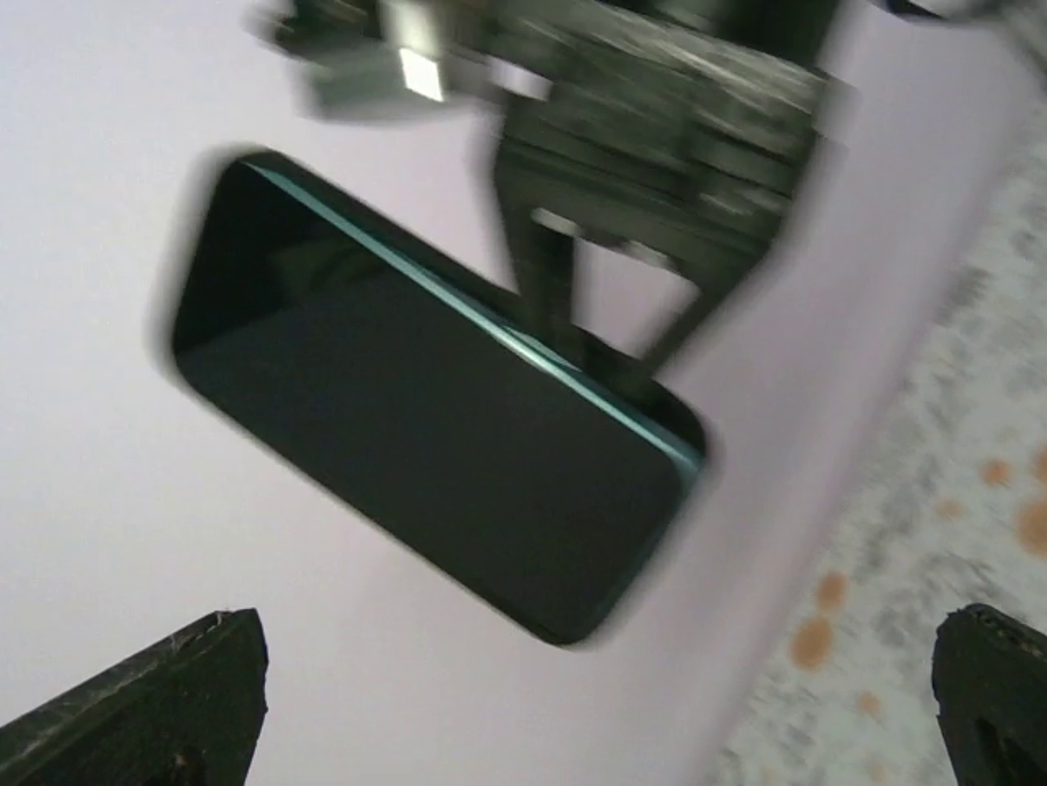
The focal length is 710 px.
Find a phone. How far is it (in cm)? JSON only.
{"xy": [349, 343], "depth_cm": 18.4}
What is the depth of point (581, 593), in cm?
19.4
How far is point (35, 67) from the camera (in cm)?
37.2
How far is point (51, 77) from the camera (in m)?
0.374
